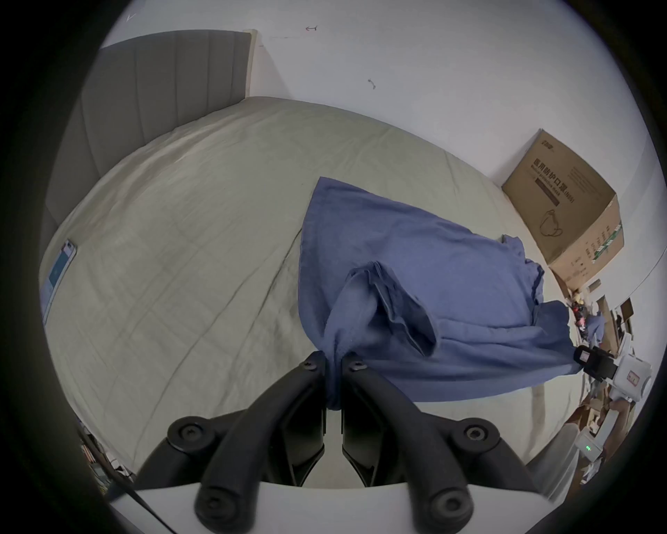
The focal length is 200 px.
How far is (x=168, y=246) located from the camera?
18.1 centimetres

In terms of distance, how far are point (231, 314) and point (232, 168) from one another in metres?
0.26

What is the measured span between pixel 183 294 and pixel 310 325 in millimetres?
133

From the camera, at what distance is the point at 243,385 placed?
0.439ft

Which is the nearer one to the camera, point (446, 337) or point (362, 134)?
point (446, 337)

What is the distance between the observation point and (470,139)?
0.71 m

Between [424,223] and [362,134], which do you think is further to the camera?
[362,134]

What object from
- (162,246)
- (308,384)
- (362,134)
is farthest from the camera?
(362,134)

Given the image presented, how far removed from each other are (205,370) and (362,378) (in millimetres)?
139

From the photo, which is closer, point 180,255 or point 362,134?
point 180,255

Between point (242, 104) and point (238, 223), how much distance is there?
2.524 ft

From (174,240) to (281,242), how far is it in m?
0.14

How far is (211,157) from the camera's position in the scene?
296 millimetres

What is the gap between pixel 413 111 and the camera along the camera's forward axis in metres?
0.69

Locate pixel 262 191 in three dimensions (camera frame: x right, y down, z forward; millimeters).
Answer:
(-106, -113, 266)

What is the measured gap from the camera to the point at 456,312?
21.8cm

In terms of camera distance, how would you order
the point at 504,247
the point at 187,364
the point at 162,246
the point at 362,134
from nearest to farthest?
the point at 187,364 → the point at 162,246 → the point at 504,247 → the point at 362,134

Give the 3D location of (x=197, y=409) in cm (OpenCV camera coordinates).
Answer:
(-11.4, 11.8, 10.9)

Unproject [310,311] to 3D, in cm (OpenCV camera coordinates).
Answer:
(-2.2, 4.2, 18.3)

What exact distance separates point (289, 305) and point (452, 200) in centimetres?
46.9

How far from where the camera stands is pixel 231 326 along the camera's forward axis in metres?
0.16

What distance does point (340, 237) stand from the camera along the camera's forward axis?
244 millimetres

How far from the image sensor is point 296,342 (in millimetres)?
167
